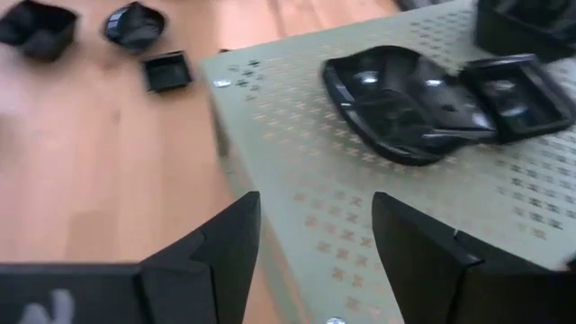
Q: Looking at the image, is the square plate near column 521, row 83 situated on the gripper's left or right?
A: Right
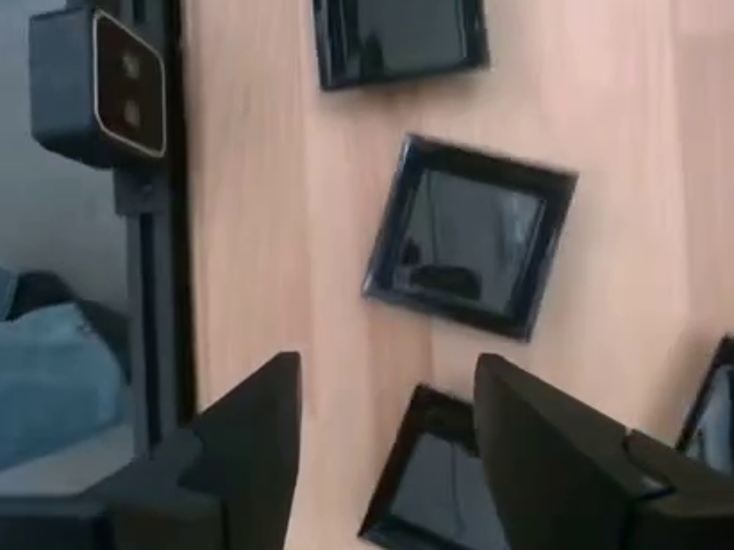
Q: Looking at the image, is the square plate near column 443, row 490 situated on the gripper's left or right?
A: Right
